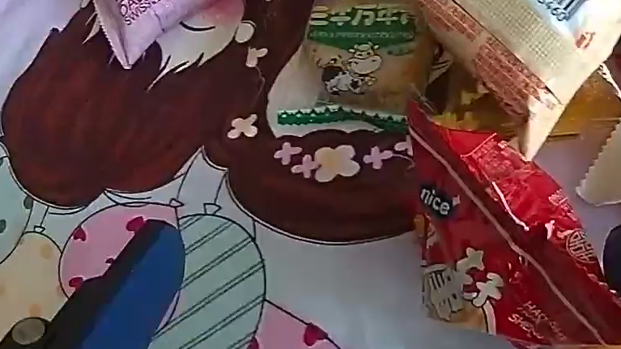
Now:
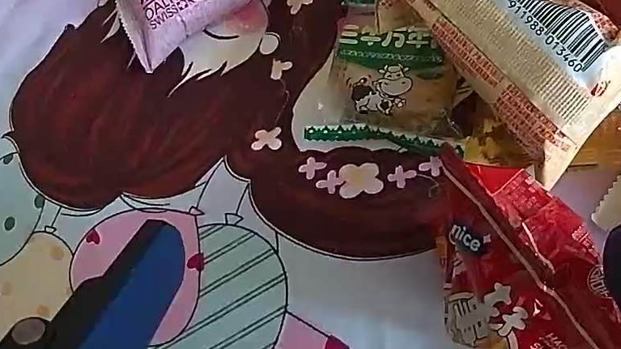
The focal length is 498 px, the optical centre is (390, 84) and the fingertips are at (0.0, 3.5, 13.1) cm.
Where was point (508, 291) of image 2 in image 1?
[480, 256]
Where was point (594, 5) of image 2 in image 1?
out of view
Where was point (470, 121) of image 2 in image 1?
[446, 96]
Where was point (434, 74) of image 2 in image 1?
[405, 50]
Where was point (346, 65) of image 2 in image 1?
[315, 46]
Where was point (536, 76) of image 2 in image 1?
[517, 26]
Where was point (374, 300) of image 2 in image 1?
[352, 284]
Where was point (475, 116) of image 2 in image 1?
[451, 91]
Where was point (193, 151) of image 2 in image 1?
[172, 143]
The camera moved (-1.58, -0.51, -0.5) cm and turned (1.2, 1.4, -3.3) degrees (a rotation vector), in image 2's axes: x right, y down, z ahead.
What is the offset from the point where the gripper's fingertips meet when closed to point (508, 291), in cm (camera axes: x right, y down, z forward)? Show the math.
Same point in image 1: (480, 256)
Lens distortion: too large to triangulate
Estimated depth ~ 12.0 cm
Right of the camera ~ 3.1 cm
Down from the camera ~ 5.4 cm
From the fingertips = (right, down, depth) - fingertips = (3.1, 5.4, 12.0) - (0.0, 3.5, 13.1) = (3.1, 1.9, -1.1) cm
Would the fingertips close on that exact spot? maybe
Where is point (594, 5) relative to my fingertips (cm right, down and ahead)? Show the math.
Same point in image 1: out of view, so can't triangulate
Estimated depth ~ 16.0 cm
Right of the camera ~ 7.0 cm
Down from the camera ~ -2.7 cm
From the fingertips = (right, down, depth) - fingertips = (7.0, -2.7, 16.0) - (0.0, 3.5, 13.1) = (7.0, -6.2, 2.9) cm
Would the fingertips close on that exact spot? no
